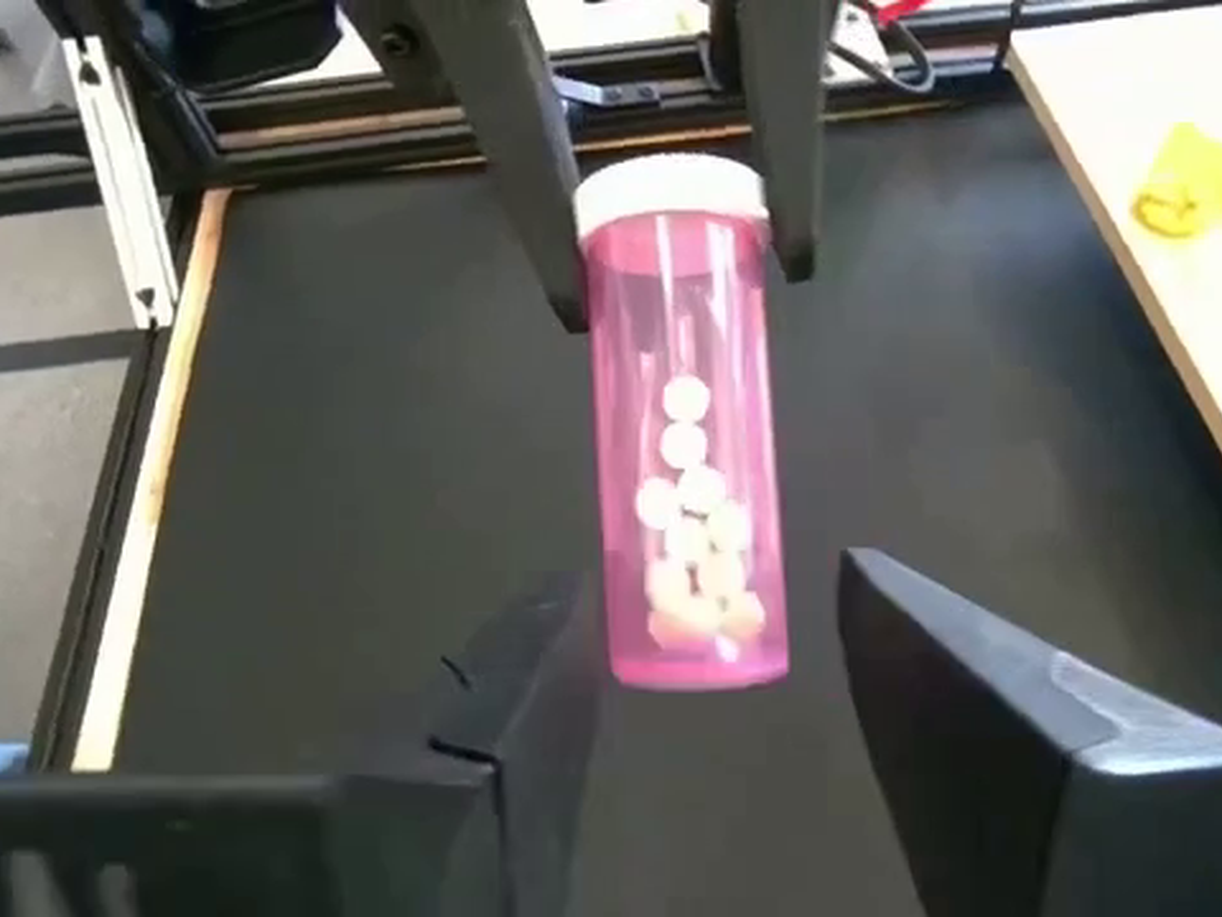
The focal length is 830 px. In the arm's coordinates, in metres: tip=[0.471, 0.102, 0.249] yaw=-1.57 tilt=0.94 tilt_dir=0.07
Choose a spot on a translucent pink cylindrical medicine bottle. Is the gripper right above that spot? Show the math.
Translucent pink cylindrical medicine bottle: pixel (673, 212)
Going straight down, the gripper lands at: (743, 600)
Offset right in the image ≈ -0.007 m
Offset up in the image ≈ 0.033 m
Image right, in the arm's axes = (cos(yaw), sin(yaw)) = (cos(-1.57), sin(-1.57)) = (0.001, -1.000)
Image up, in the arm's axes = (-sin(yaw), cos(yaw)) = (1.000, 0.001)
Move = offset right * image right + offset up * image up = -0.007 * (0.001, -1.000) + 0.033 * (1.000, 0.001) = (0.033, 0.007) m
Goal = tip + move = (0.471, 0.102) + (0.033, 0.007) = (0.504, 0.109) m
Distance to move = sqrt(0.033^2 + 0.007^2) = 0.034 m
Lined up (within 0.02 m)? 0.034 >= 0.02, so no
